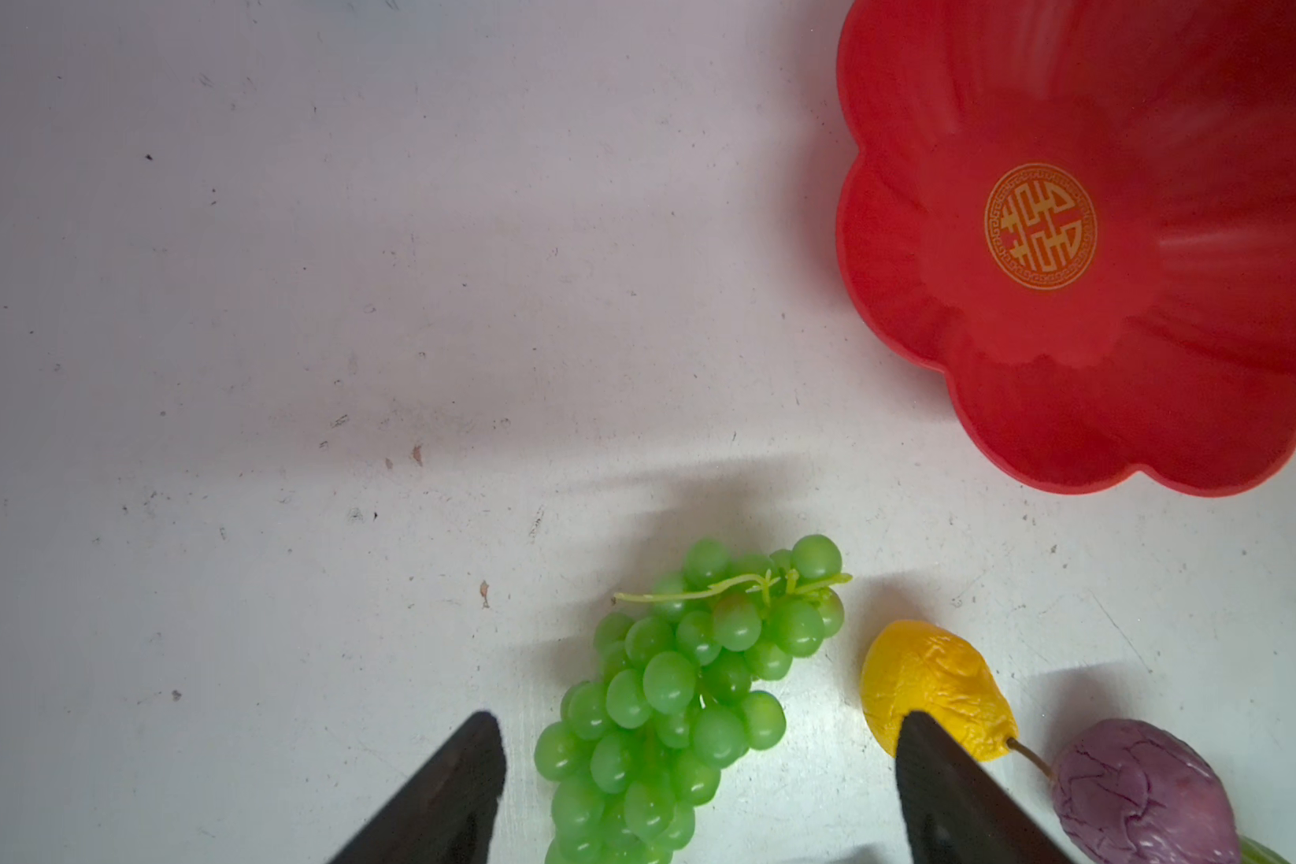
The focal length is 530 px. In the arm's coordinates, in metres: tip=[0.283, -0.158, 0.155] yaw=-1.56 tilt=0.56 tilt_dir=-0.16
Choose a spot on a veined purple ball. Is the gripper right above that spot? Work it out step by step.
Veined purple ball: at (1142, 802)
Going straight down, the gripper lands at: (662, 618)
Gap right in the picture ≈ 0.189 m
Gap up in the picture ≈ -0.072 m
Picture right, in the arm's axes = (cos(yaw), sin(yaw)) = (cos(-1.56), sin(-1.56)) = (0.011, -1.000)
Picture up, in the arm's axes = (-sin(yaw), cos(yaw)) = (1.000, 0.011)
Move = gap right * picture right + gap up * picture up = 0.189 * (0.011, -1.000) + (-0.072) * (1.000, 0.011) = (-0.070, -0.190) m
Target = tip + move = (0.283, -0.158) + (-0.070, -0.190) = (0.213, -0.348) m
Distance to move = sqrt((-0.070)^2 + (-0.190)^2) = 0.202 m
Lined up (within 0.02 m)? 0.202 >= 0.02, so no
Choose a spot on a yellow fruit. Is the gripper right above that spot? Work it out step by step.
Yellow fruit: at (927, 672)
Going straight down, the gripper lands at: (662, 618)
Gap right in the picture ≈ 0.103 m
Gap up in the picture ≈ -0.022 m
Picture right, in the arm's axes = (cos(yaw), sin(yaw)) = (cos(-1.56), sin(-1.56)) = (0.011, -1.000)
Picture up, in the arm's axes = (-sin(yaw), cos(yaw)) = (1.000, 0.011)
Move = gap right * picture right + gap up * picture up = 0.103 * (0.011, -1.000) + (-0.022) * (1.000, 0.011) = (-0.021, -0.103) m
Target = tip + move = (0.283, -0.158) + (-0.021, -0.103) = (0.262, -0.261) m
Distance to move = sqrt((-0.021)^2 + (-0.103)^2) = 0.105 m
Lined up (within 0.02 m)? 0.105 >= 0.02, so no
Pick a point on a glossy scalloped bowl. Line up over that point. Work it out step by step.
Glossy scalloped bowl: at (1116, 245)
Going straight down, the gripper lands at: (662, 618)
Gap right in the picture ≈ 0.230 m
Gap up in the picture ≈ 0.158 m
Picture right, in the arm's axes = (cos(yaw), sin(yaw)) = (cos(-1.56), sin(-1.56)) = (0.011, -1.000)
Picture up, in the arm's axes = (-sin(yaw), cos(yaw)) = (1.000, 0.011)
Move = gap right * picture right + gap up * picture up = 0.230 * (0.011, -1.000) + 0.158 * (1.000, 0.011) = (0.161, -0.228) m
Target = tip + move = (0.283, -0.158) + (0.161, -0.228) = (0.444, -0.386) m
Distance to move = sqrt(0.161^2 + (-0.228)^2) = 0.279 m
Lined up before moving (within 0.02 m)? 0.279 >= 0.02, so no
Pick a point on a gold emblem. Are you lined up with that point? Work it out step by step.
Gold emblem: at (1037, 222)
Going straight down, the gripper lands at: (662, 618)
Gap right in the picture ≈ 0.188 m
Gap up in the picture ≈ 0.167 m
Picture right, in the arm's axes = (cos(yaw), sin(yaw)) = (cos(-1.56), sin(-1.56)) = (0.011, -1.000)
Picture up, in the arm's axes = (-sin(yaw), cos(yaw)) = (1.000, 0.011)
Move = gap right * picture right + gap up * picture up = 0.188 * (0.011, -1.000) + 0.167 * (1.000, 0.011) = (0.169, -0.186) m
Target = tip + move = (0.283, -0.158) + (0.169, -0.186) = (0.452, -0.344) m
Distance to move = sqrt(0.169^2 + (-0.186)^2) = 0.251 m
Lined up (within 0.02 m)? 0.251 >= 0.02, so no
